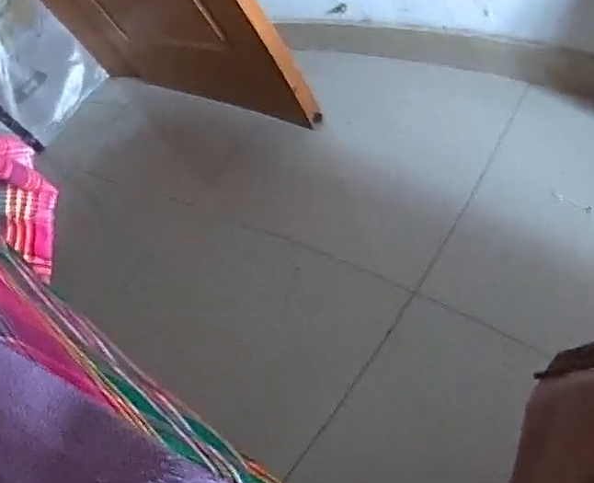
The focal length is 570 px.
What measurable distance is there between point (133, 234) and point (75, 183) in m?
0.405

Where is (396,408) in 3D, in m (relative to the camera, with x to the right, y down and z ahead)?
(0.160, 0.243, 0.834)

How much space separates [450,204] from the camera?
1020 mm

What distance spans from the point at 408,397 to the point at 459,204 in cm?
37.1

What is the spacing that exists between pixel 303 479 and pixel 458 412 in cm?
26.0

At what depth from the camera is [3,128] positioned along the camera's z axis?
171.4 cm

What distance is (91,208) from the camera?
1.483m

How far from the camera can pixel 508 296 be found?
2.863ft

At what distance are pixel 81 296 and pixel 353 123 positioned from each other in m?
0.756

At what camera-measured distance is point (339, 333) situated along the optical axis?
0.953 m

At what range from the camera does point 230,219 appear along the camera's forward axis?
48.16 inches

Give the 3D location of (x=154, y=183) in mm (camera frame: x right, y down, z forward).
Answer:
(-359, -154, 1424)

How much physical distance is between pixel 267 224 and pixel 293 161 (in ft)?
0.562

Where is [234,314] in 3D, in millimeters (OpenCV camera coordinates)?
(-118, 138, 1065)

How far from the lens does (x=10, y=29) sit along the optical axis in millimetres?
1648

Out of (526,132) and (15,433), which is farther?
(526,132)

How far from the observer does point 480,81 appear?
1.173 meters

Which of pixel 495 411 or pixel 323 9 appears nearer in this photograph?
pixel 495 411

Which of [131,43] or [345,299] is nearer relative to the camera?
[345,299]

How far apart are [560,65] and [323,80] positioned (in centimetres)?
58.3

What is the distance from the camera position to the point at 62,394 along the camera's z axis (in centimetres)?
11.1

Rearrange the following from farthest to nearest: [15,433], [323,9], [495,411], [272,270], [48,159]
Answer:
1. [48,159]
2. [323,9]
3. [272,270]
4. [495,411]
5. [15,433]

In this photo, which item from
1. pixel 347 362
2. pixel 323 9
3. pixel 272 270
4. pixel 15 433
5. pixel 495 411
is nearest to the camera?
pixel 15 433
